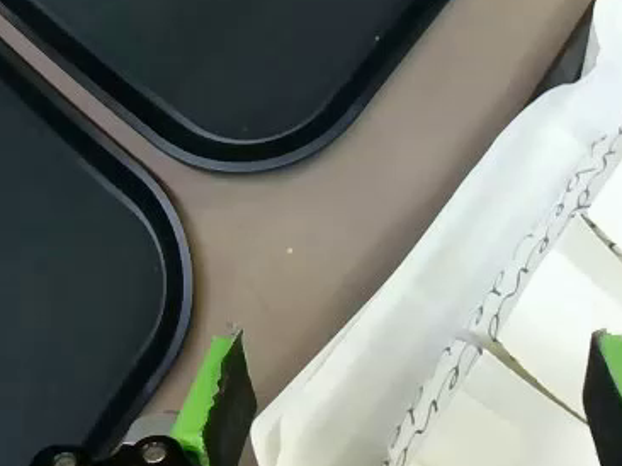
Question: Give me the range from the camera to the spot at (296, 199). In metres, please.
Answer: I'd say 0.205 m.

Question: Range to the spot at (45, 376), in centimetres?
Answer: That's 19.5 cm.

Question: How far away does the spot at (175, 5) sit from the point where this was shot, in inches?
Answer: Estimated at 8.1 in.

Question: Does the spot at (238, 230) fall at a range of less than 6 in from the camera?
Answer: no

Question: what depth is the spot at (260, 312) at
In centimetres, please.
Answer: 20.5 cm, roughly.

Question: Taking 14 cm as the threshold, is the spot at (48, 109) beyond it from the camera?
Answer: yes

